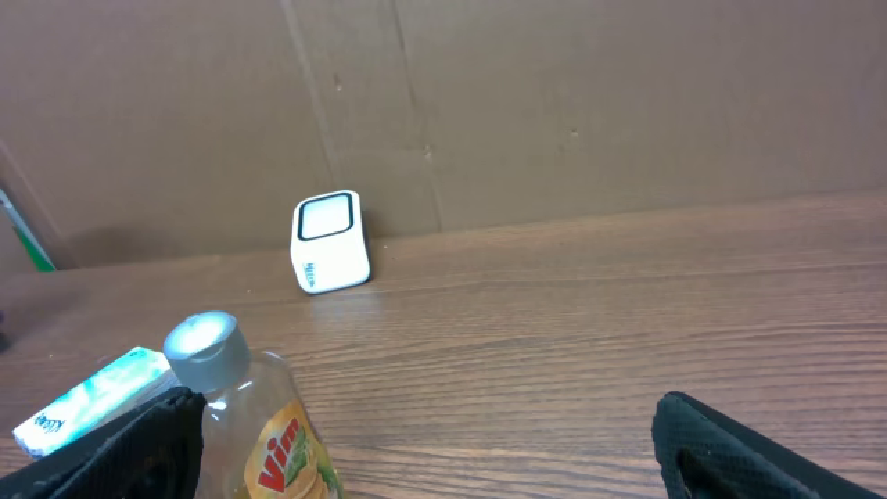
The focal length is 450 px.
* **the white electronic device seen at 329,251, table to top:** 0.087 metres
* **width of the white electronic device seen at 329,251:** 0.088 metres
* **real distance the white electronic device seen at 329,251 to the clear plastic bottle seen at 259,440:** 0.344 metres
